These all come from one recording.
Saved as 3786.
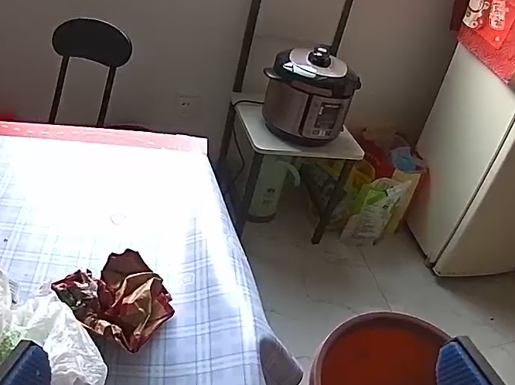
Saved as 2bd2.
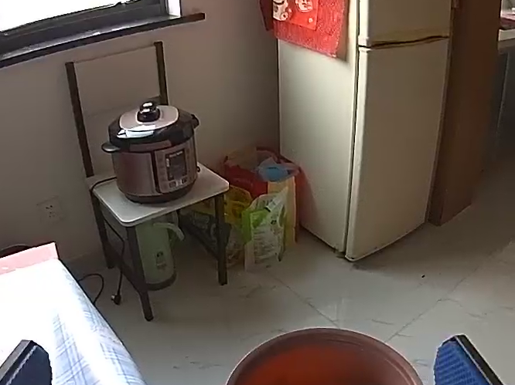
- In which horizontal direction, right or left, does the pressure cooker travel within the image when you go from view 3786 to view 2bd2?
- Left.
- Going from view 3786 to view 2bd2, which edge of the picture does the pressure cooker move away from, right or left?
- Right.
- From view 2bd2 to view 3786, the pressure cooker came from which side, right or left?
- Left.
